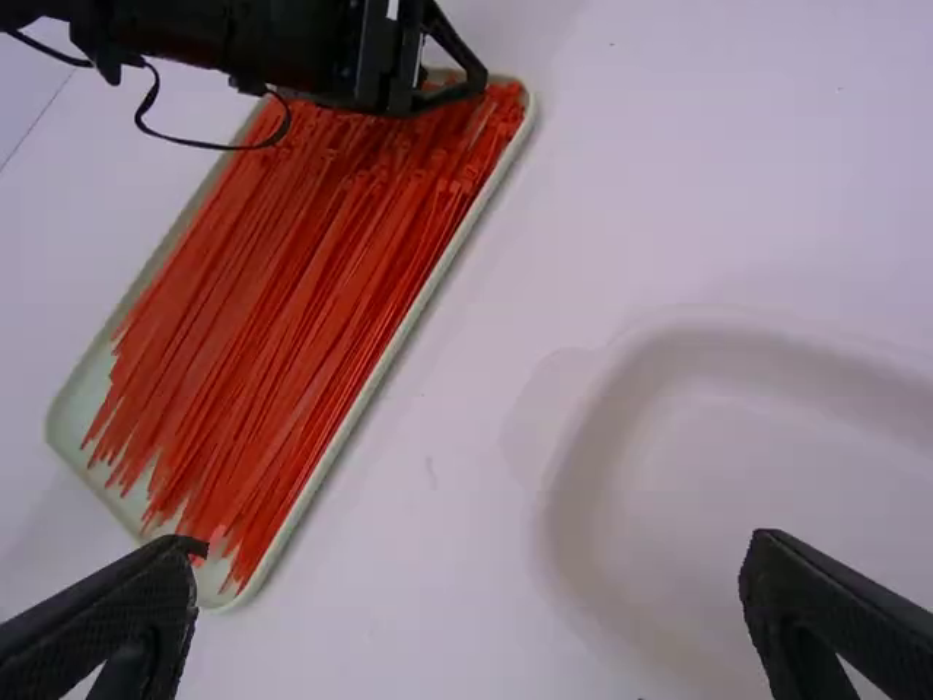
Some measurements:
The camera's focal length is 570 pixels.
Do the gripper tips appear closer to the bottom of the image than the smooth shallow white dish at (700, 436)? Yes.
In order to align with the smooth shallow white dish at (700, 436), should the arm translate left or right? The answer is right.
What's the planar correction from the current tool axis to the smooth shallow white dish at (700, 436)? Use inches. It's 4.0 in to the right and 2.7 in down in the gripper's frame.
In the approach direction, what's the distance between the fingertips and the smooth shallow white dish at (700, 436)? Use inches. About 5.6 in along the axis.
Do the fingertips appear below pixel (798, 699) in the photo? No.
